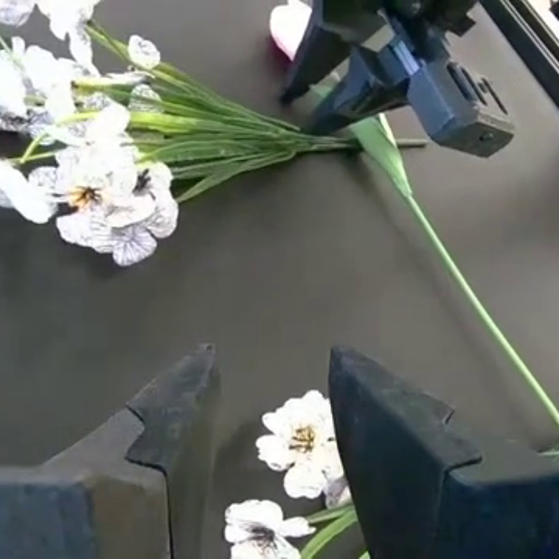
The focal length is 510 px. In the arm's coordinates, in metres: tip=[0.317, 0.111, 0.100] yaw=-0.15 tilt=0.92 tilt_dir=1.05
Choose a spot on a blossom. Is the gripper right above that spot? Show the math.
Blossom: pixel (256, 528)
Spot straight below the gripper: (138, 451)
Gap right in the image ≈ 0.052 m
Gap up in the image ≈ -0.027 m
Image right, in the arm's axes = (cos(yaw), sin(yaw)) = (cos(-0.15), sin(-0.15)) = (0.989, -0.149)
Image up, in the arm's axes = (-sin(yaw), cos(yaw)) = (0.149, 0.989)
Move = gap right × image right + gap up × image up = 0.052 × (0.989, -0.149) + (-0.027) × (0.149, 0.989) = (0.047, -0.034) m
Goal = tip + move = (0.317, 0.111) + (0.047, -0.034) = (0.364, 0.077) m
Distance to move = √(0.047² + (-0.034)²) = 0.058 m
Lined up (within 0.02 m)? 0.058 ≥ 0.02, so no
